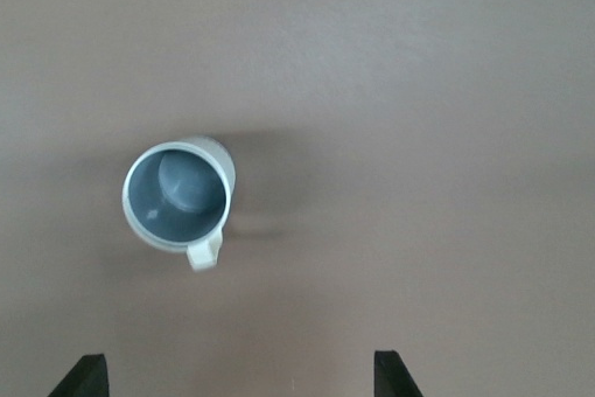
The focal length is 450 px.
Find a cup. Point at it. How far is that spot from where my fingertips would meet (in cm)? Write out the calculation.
Where the fingertips would meet: pixel (241, 360), depth ≈ 16.4 cm
Cup: pixel (179, 187), depth ≈ 43.8 cm
Forward = object depth - fingertip depth = 43.8 - 16.4 = 27.4 cm
Right of the fingertips ≈ -7.8 cm
Down from the fingertips ≈ -6.8 cm
Total distance = sqrt(forward^2 + right^2 + down^2) = sqrt(27.4^2 + (-7.8)^2 + (-6.8)^2) = 29.3 cm
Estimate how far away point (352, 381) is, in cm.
48.4
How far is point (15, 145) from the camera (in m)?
0.436
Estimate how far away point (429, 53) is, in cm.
41.3
